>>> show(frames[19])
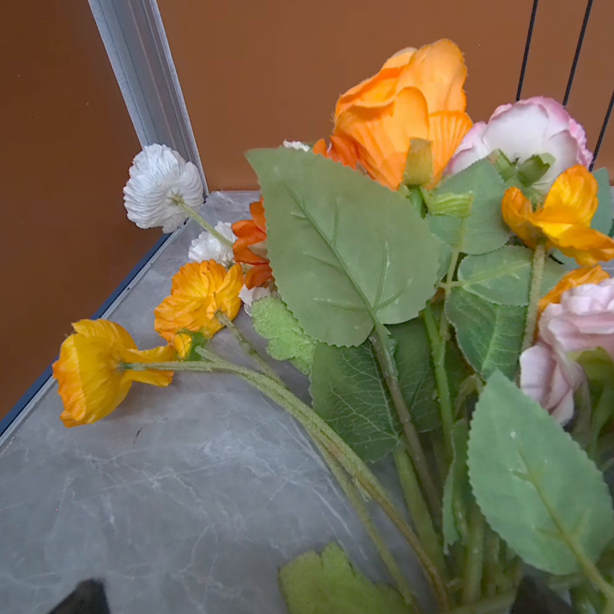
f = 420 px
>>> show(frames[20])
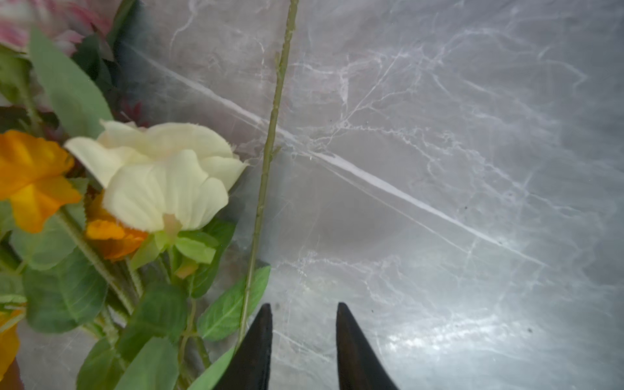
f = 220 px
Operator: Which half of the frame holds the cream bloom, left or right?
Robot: Left
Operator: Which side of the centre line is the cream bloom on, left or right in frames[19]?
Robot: Left
